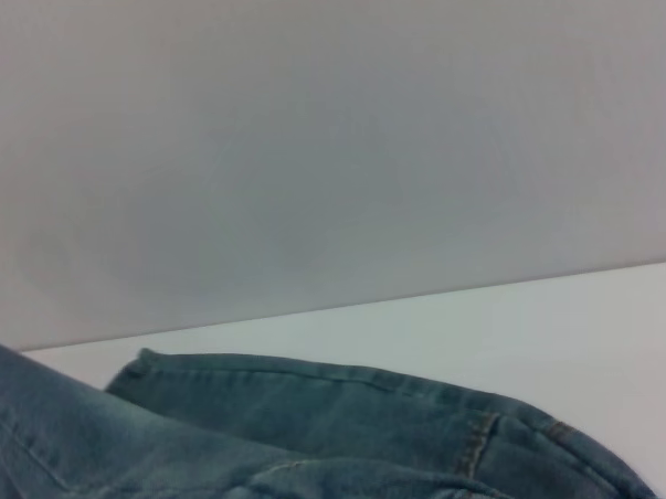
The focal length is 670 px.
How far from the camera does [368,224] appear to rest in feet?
1.521

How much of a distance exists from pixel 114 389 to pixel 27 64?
0.279 m

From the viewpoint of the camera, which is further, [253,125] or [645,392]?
[253,125]

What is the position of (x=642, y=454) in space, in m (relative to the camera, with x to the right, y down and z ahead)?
(0.138, 0.091, 0.298)

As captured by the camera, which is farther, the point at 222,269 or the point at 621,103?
the point at 222,269

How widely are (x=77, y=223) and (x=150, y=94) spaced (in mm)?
182

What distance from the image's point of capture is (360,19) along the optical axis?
372 mm

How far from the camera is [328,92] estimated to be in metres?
0.409

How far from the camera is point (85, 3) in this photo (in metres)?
0.445

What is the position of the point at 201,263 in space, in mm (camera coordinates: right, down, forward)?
(-110, 12, 563)

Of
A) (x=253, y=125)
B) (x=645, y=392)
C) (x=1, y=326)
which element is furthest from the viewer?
(x=1, y=326)

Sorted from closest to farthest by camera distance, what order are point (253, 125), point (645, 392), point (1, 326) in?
point (645, 392)
point (253, 125)
point (1, 326)

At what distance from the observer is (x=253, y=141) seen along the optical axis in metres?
0.457

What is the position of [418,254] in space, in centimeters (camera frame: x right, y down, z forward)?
(5.9, 0.3, 46.3)

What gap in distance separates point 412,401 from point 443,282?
0.103m

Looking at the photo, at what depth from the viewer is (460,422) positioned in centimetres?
36.5

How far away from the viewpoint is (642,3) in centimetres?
31.3

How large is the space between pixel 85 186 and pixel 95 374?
0.191 meters

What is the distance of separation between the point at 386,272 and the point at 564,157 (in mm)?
159

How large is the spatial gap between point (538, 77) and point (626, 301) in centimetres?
13.7

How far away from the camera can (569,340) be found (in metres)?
0.378

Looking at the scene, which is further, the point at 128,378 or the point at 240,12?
the point at 128,378

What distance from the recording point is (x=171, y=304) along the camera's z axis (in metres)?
0.618
